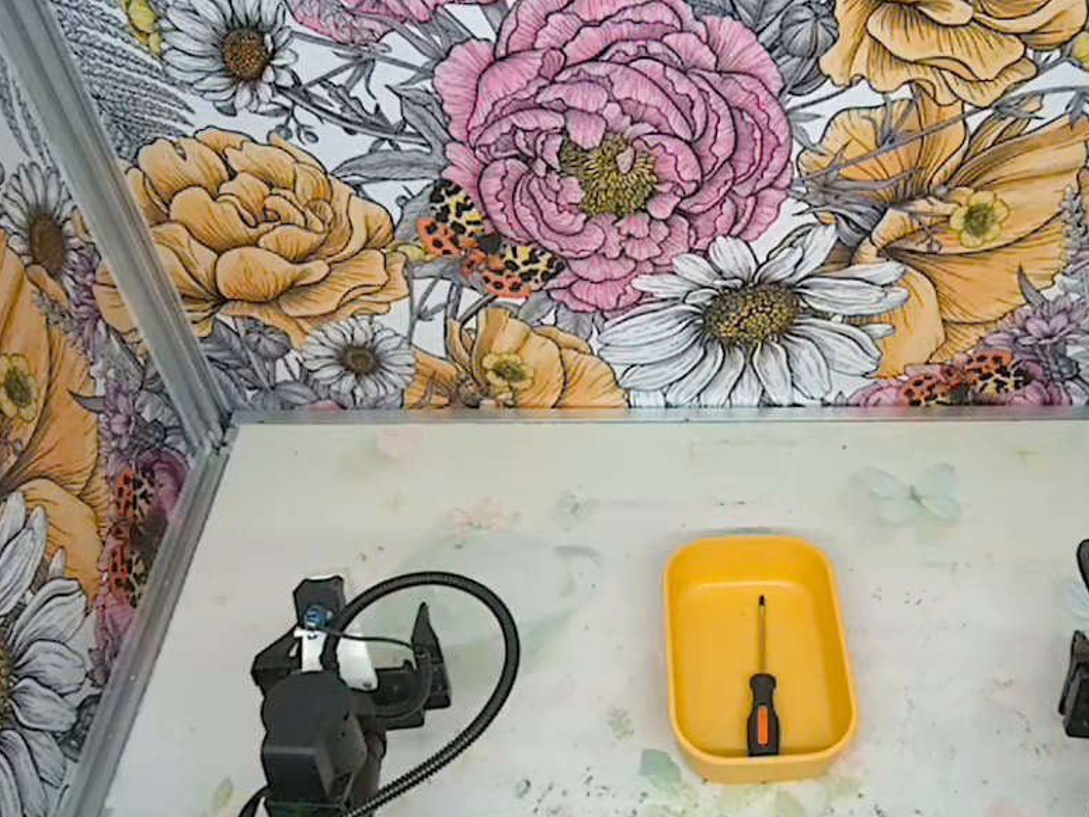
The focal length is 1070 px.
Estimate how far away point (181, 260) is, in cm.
111.4
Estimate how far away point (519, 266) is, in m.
1.122
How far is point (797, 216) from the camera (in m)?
1.083
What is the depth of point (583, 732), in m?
0.983
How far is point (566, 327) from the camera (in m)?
1.184
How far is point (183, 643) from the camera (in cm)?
105.7
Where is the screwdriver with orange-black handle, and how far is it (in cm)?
(764, 739), 94.4 cm
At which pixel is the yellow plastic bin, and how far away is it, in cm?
(713, 618), 105.4 cm
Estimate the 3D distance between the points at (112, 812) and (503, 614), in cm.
47.8
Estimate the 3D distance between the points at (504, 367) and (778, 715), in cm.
52.6
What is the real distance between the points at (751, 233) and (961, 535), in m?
0.389
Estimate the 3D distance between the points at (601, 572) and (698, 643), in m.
0.141
